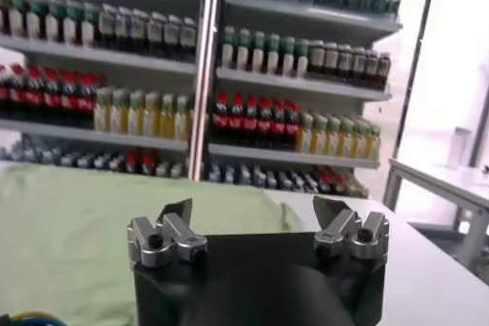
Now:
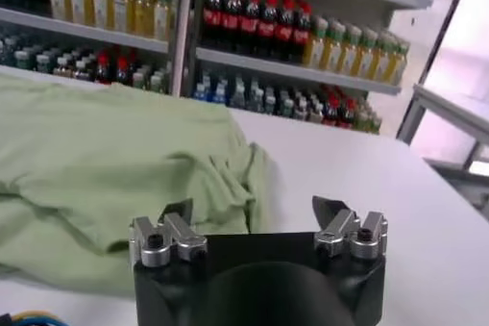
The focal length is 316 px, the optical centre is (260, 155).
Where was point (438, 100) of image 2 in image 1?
[409, 170]
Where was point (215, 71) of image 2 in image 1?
[223, 162]
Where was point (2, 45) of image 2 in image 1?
[50, 154]
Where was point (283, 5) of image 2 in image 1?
[276, 106]
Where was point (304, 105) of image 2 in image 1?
[300, 183]
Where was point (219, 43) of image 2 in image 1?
[227, 139]
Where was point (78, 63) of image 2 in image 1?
[111, 164]
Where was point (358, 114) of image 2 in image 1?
[348, 188]
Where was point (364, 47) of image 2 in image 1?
[344, 133]
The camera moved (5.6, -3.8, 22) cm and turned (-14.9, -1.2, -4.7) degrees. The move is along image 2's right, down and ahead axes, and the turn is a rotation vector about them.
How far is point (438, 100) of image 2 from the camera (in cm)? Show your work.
Match in image 1: (409, 170)
Lens distortion: small
Corrected for the turn = (409, 170) rotated by (14.9, 1.2, 4.7) degrees = (421, 100)
Disparity in x = 421 − 438 = -17 px
Pixels from centre = 421 − 260 = 161 px
Depth = (focal length × move right − pixels from centre × move ahead) ÷ disparity = (316 × 5.6 − 161 × 22) ÷ (-17) = (1769.6 − 3542) ÷ (-17) = -1772.4 ÷ (-17) = 104.3 cm
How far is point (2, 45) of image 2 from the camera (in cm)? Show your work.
Match in image 1: (50, 154)
Lens distortion: small
Corrected for the turn = (50, 154) rotated by (14.9, 1.2, 4.7) degrees = (55, 53)
Disparity in x = 55 − 2 = 53 px
Pixels from centre = 55 − 260 = -205 px
Depth = (focal length × move right − pixels from centre × move ahead) ÷ disparity = (316 × 5.6 − (-205) × 22) ÷ 53 = (1769.6 − (-4510)) ÷ 53 = 6279.6 ÷ 53 = 118.5 cm
